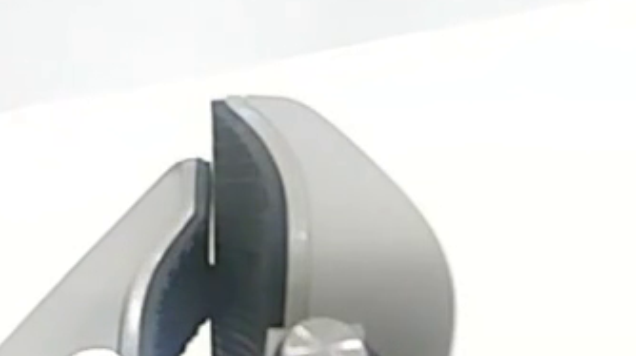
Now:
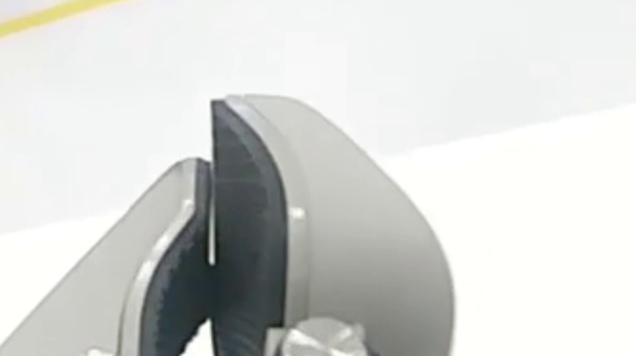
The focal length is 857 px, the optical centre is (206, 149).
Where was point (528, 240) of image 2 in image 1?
[402, 149]
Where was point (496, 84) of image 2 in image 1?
out of view
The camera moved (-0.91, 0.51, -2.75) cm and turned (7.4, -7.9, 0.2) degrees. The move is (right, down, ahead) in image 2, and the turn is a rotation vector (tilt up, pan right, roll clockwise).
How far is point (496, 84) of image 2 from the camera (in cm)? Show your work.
Same point in image 1: out of view, so can't triangulate
Depth by eye ≈ 146.0 cm
